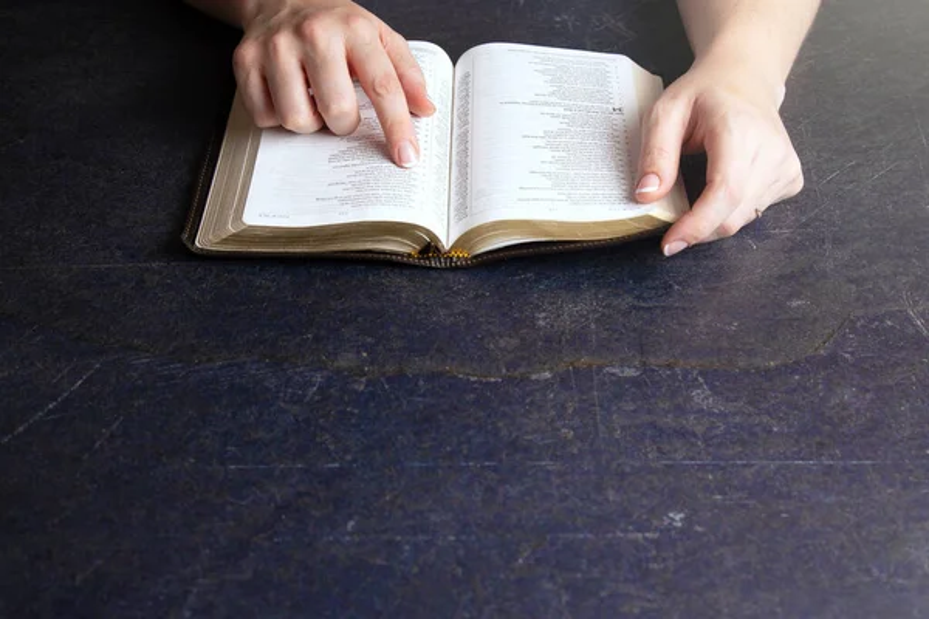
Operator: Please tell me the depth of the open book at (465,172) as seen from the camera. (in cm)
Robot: 87.1
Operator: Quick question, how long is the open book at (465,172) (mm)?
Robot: 260
